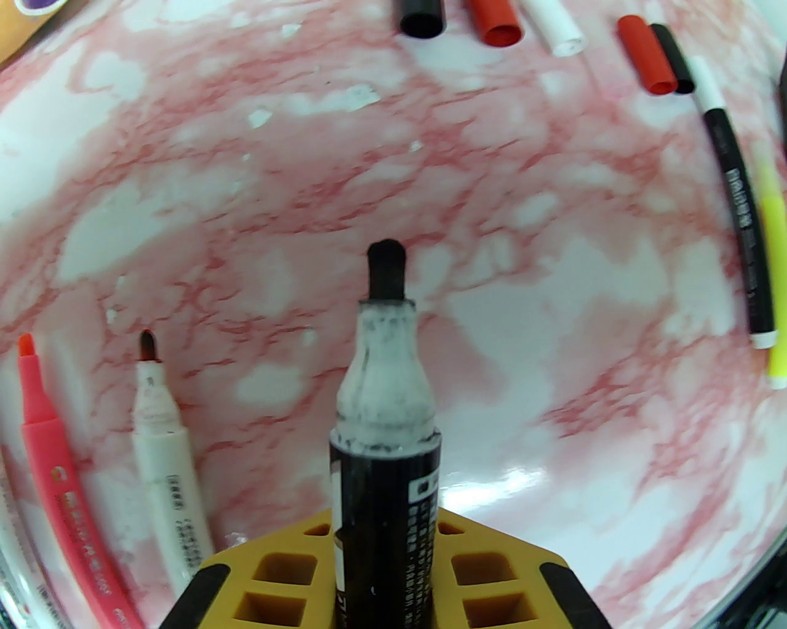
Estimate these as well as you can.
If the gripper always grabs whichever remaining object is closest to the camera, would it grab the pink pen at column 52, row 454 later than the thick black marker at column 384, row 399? yes
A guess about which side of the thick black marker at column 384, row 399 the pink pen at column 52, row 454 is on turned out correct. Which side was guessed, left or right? left
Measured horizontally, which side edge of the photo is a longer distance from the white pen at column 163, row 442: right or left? right
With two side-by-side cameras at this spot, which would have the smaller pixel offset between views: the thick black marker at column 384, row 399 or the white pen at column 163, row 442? the white pen
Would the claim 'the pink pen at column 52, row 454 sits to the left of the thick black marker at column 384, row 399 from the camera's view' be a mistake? no
